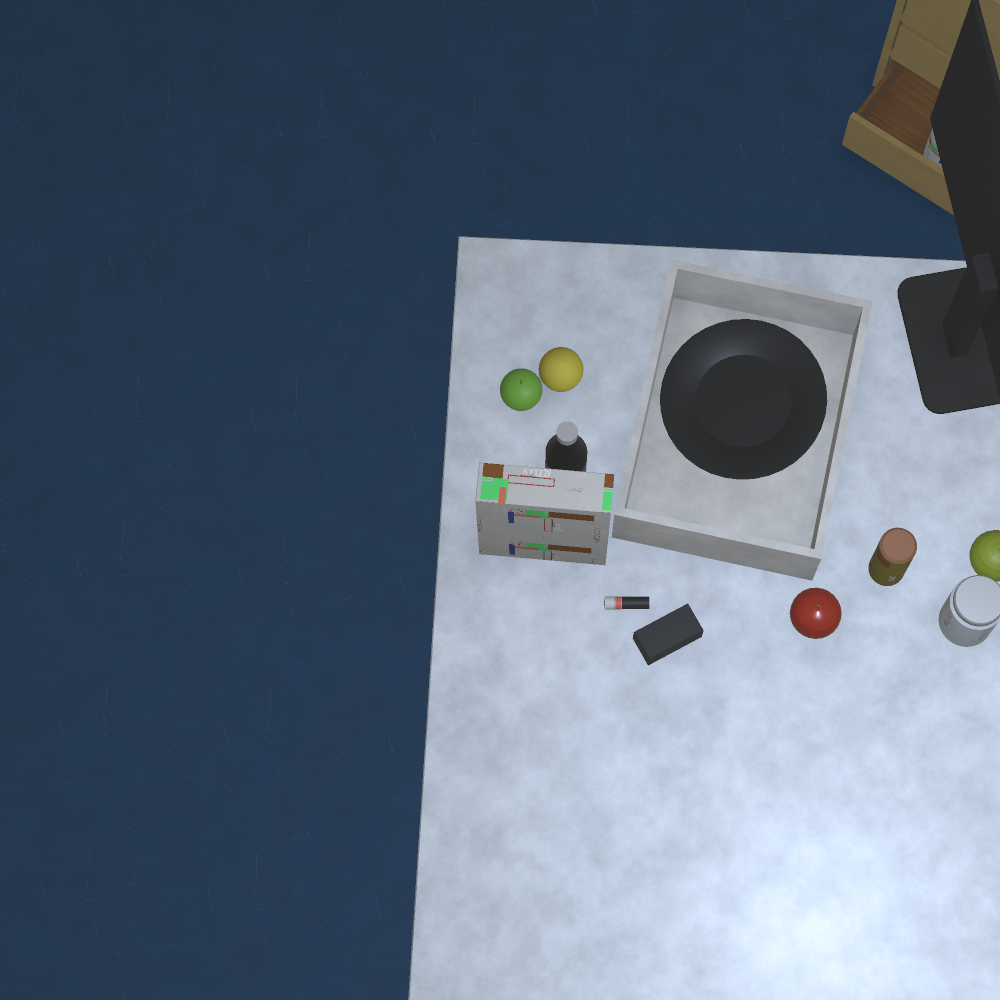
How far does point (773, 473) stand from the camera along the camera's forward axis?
3.66 m

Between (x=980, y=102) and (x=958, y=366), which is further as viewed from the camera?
(x=958, y=366)

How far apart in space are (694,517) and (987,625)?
458 millimetres

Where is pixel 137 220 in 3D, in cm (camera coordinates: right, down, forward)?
(-67.7, -52.2, 474.4)

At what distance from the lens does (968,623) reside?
356.8 cm

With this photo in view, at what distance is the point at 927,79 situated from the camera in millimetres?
4626

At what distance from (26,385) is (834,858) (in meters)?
1.85

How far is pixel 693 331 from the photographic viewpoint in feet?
12.54

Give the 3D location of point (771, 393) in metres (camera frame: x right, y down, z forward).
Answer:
(0.395, -0.155, 3.695)

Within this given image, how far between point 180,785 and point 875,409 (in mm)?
1441

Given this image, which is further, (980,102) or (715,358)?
(715,358)

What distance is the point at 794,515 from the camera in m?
3.74

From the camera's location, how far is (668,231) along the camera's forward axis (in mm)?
4724

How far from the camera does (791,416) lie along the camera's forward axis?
368.3cm

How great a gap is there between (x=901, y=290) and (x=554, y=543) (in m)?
0.68

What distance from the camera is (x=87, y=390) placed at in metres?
4.65

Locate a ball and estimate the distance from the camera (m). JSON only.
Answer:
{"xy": [561, 369], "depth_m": 3.741}

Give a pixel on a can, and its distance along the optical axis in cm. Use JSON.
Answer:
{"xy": [892, 556], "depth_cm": 358.2}

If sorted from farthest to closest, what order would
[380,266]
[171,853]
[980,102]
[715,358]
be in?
[380,266], [171,853], [715,358], [980,102]
